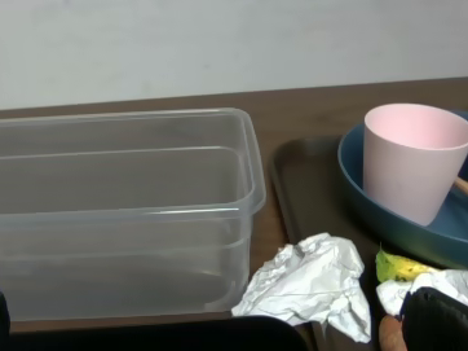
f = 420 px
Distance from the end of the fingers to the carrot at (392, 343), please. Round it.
Estimated at 19 cm.
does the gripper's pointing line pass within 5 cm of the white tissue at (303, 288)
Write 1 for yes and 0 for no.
0
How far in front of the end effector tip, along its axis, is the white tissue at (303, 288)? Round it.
12 cm more.
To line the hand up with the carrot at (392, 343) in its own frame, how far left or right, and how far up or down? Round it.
Aligning the claw with the carrot at (392, 343) in the gripper frame takes 11 cm right and 12 cm down.
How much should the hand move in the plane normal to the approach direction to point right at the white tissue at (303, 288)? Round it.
Move the gripper 6 cm right and 11 cm down.
